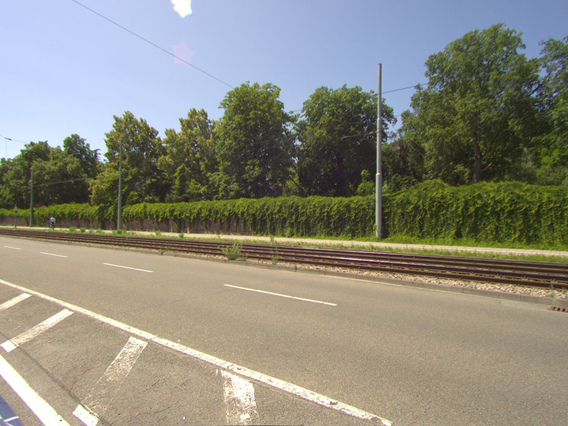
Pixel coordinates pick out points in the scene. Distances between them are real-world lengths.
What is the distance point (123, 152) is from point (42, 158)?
37712 millimetres

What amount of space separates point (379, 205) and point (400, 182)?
21058 mm

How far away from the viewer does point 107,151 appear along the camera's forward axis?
150ft

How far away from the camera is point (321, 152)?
104ft

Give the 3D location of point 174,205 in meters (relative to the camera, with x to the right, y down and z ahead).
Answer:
(-11.03, -0.74, 34.89)

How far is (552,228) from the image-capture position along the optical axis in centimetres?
1683

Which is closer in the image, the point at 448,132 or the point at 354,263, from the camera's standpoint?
the point at 354,263

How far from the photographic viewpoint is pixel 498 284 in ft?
29.0

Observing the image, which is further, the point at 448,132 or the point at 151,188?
the point at 151,188

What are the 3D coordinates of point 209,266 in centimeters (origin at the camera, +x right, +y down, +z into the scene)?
(-245, 171, 1147)

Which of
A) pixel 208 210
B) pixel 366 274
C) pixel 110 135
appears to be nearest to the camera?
pixel 366 274

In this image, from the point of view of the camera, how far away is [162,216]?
3560cm

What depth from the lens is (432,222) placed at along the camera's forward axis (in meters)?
20.0

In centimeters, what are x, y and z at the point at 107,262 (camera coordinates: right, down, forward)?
(-623, 171, 1212)

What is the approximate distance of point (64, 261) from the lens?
1252 cm

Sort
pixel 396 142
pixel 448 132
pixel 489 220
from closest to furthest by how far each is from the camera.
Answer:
pixel 489 220 < pixel 448 132 < pixel 396 142

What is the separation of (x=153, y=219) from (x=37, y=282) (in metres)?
30.0

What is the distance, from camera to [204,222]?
105 feet

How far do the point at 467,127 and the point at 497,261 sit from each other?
1303 centimetres

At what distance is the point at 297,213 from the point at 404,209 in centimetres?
753

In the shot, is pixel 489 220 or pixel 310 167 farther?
pixel 310 167

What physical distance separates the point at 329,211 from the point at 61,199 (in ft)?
196

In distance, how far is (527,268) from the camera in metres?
11.1
